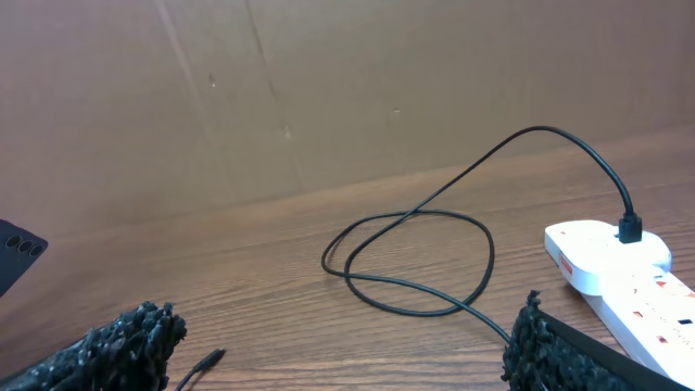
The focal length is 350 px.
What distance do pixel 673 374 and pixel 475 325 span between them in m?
0.127

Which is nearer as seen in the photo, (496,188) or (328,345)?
(328,345)

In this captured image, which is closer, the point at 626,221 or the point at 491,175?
the point at 626,221

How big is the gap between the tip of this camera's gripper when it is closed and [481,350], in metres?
0.239

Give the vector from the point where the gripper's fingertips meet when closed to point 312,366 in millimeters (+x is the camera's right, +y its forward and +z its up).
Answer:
(-28, 214, -117)

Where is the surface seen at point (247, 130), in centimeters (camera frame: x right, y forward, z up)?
(-17.3, 62.6, 11.2)

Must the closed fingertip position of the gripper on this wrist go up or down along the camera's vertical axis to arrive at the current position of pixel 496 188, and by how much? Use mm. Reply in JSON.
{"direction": "up", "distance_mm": 42}

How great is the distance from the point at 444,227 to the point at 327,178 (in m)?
0.263

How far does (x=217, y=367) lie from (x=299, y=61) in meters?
0.449

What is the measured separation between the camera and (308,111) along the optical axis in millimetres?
601

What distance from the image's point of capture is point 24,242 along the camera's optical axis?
13.76 inches

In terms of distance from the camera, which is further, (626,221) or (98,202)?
(98,202)

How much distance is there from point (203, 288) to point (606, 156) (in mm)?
600

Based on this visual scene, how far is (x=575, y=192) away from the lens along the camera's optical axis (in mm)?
451

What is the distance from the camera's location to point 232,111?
2.011 feet

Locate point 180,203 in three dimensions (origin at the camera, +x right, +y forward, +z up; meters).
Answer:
(-0.325, 0.699, -0.020)

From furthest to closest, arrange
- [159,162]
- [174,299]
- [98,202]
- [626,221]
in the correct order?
[98,202] → [159,162] → [174,299] → [626,221]

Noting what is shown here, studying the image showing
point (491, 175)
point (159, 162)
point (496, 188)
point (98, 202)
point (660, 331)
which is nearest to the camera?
point (660, 331)

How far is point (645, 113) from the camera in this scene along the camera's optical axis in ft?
1.813

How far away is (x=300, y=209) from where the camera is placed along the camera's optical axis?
599mm

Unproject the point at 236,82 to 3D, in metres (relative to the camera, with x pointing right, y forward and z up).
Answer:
(-0.182, 0.592, 0.188)

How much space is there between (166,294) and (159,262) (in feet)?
0.348

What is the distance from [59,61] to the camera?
23.74 inches

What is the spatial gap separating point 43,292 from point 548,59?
0.863m

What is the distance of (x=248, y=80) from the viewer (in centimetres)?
58.9

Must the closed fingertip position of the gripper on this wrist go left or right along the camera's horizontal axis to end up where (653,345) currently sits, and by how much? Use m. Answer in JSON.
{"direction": "right", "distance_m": 0.206}

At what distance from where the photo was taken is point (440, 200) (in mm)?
515
